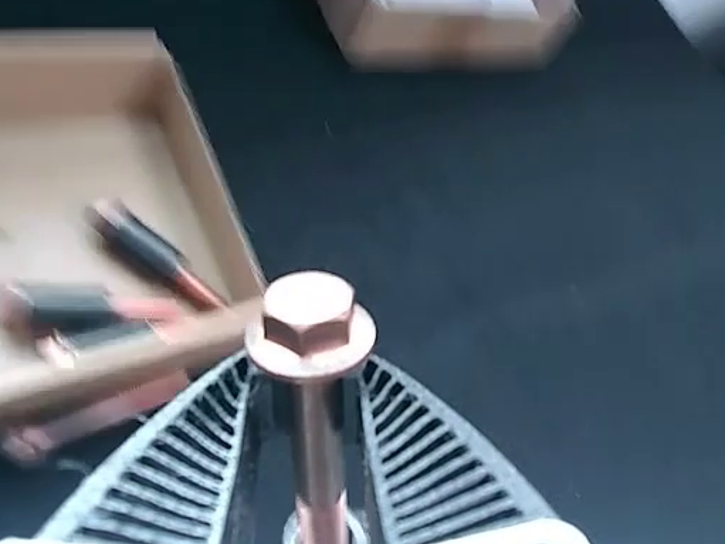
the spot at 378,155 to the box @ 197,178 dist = 127 mm
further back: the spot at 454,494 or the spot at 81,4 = the spot at 81,4
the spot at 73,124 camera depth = 316 mm
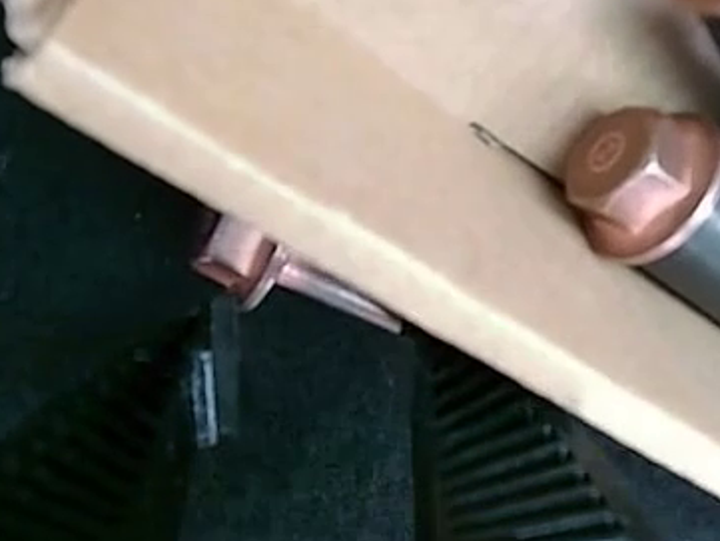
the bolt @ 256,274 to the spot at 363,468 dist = 44 mm
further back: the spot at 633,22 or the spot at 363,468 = the spot at 363,468
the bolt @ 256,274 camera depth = 127 mm
